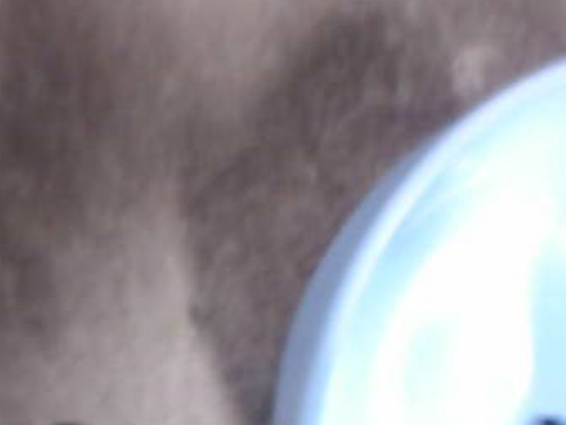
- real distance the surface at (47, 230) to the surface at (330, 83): 6.7 centimeters.
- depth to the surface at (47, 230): 14.8 centimeters.
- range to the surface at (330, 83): 16.8 centimeters.
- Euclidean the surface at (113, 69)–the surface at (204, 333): 5.6 centimeters.
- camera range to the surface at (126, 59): 15.4 centimeters.
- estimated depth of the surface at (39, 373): 14.7 centimeters.
